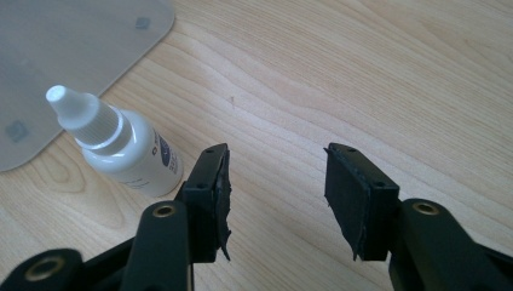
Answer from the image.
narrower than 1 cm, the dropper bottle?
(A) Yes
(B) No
(B) No
